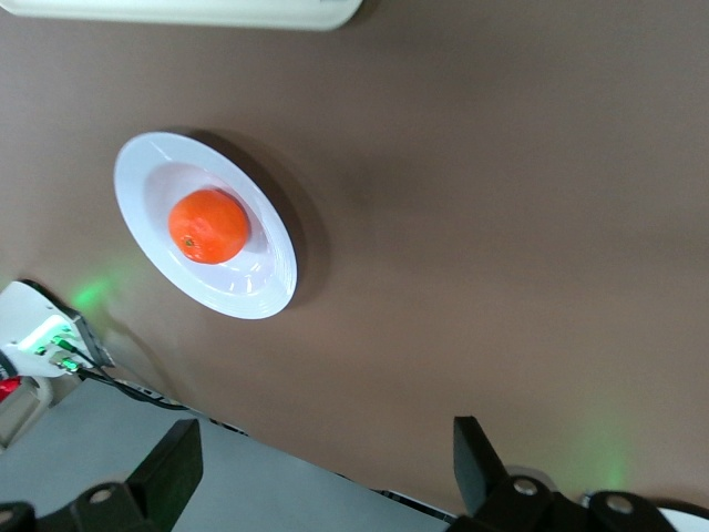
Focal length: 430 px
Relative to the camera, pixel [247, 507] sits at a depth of 738 mm.
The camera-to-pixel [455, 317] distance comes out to 406 mm.
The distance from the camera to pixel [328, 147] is 355 mm.
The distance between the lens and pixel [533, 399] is 427 mm.
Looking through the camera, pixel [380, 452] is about 627 mm away.
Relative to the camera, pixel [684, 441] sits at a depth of 378 mm.
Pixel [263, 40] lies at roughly 322 mm from the camera.
